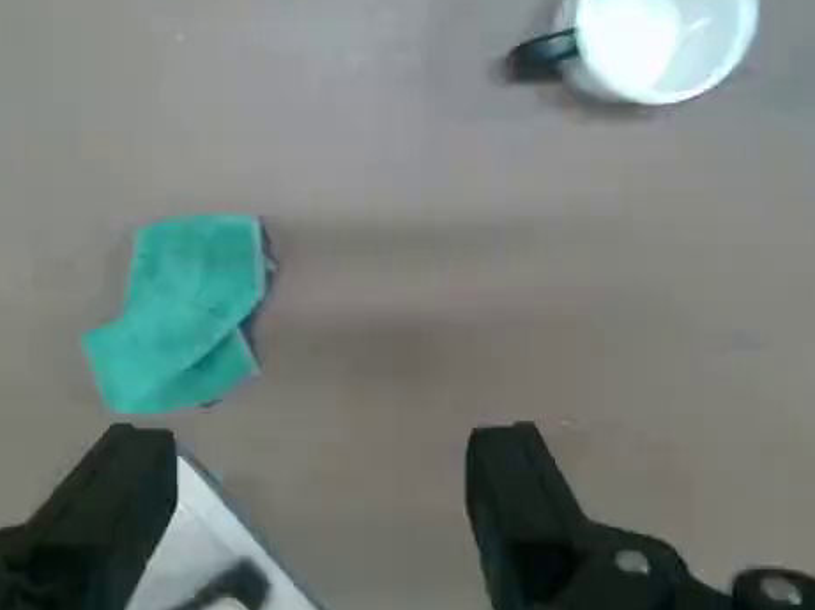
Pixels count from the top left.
How broad is the green cloth (centimetres)? Reply in plain English.
The green cloth is approximately 10.0 cm in width.
Find the distance between the green cloth and the camera. Use centimetres. Reply in plain English.
The camera's distance to the green cloth comes out to 45.0 cm.
